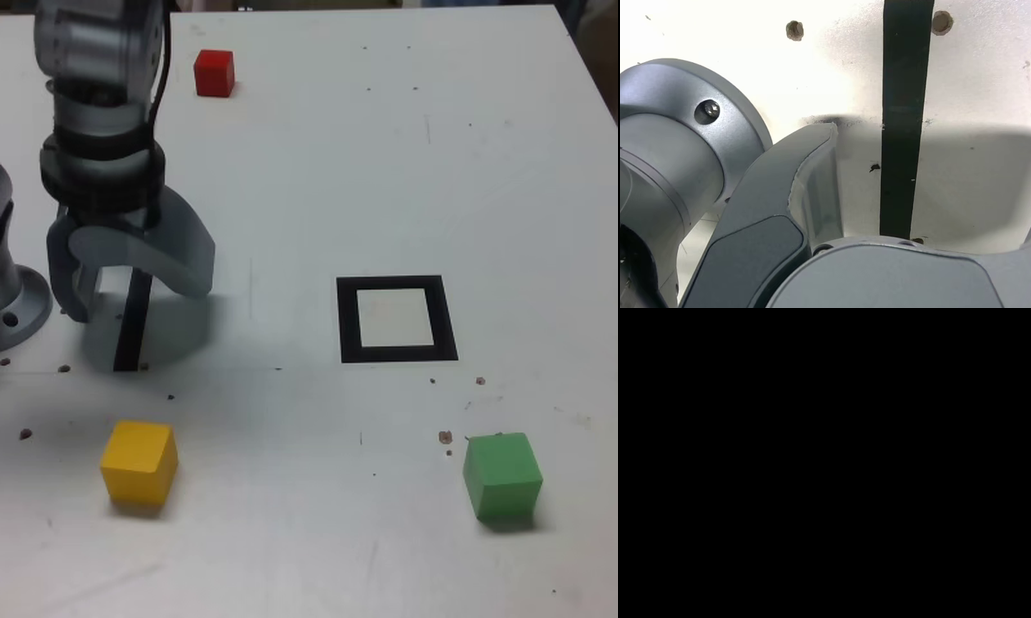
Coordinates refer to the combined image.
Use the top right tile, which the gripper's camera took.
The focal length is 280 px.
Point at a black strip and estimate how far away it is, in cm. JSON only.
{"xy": [906, 117], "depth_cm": 14.0}
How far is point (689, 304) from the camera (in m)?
0.059
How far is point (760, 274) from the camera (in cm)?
6.2
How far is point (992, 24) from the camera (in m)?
0.111
